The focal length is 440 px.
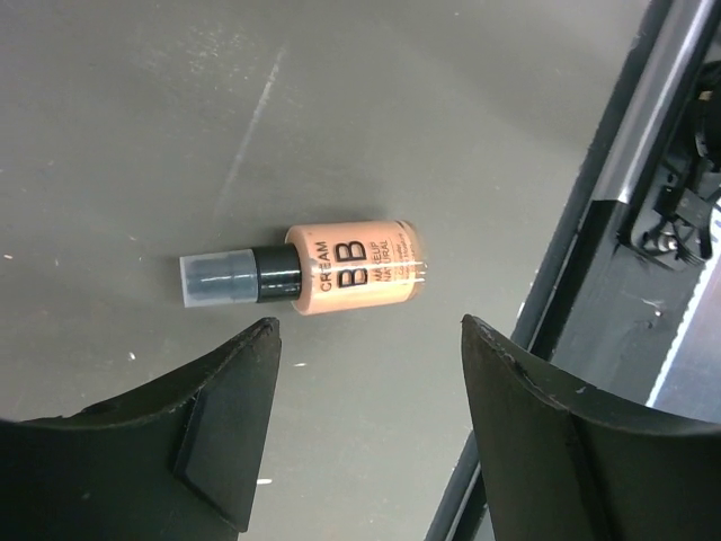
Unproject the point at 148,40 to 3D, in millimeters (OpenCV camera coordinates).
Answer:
(-78, -82, 155)

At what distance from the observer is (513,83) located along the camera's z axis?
225 millimetres

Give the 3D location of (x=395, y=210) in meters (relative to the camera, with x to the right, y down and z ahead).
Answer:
(0.014, -0.029, 0.212)

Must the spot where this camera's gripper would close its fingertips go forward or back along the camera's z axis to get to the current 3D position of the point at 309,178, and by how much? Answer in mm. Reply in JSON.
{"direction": "forward", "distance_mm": 41}

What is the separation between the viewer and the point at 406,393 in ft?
0.787

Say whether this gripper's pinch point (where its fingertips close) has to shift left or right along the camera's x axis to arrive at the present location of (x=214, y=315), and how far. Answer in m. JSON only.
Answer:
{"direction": "left", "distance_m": 0.065}

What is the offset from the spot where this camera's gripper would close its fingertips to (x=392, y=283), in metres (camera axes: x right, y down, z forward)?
(0.010, -0.014, 0.029)

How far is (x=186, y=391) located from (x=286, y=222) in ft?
0.375

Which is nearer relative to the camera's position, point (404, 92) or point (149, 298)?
point (149, 298)

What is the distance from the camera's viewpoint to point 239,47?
167 mm

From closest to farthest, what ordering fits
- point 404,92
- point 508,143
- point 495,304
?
point 404,92, point 508,143, point 495,304

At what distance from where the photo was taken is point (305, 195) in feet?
0.629

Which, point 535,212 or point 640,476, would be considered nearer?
point 640,476

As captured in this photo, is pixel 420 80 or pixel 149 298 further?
pixel 420 80

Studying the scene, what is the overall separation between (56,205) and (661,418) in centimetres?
18.4

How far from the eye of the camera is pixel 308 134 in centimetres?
18.6

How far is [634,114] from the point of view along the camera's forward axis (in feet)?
0.876

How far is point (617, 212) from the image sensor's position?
27.6 centimetres

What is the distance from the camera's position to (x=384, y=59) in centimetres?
19.3

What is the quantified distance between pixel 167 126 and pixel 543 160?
0.192 metres

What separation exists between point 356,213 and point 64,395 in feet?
0.457

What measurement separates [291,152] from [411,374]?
131 millimetres

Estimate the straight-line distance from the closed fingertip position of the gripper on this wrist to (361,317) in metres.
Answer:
0.068

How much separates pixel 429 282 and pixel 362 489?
121 mm

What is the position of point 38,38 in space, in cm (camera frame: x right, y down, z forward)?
(-10.7, -7.6, 14.2)

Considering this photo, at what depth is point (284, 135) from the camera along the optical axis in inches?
7.17

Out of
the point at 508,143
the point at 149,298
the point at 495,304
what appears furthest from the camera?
the point at 495,304
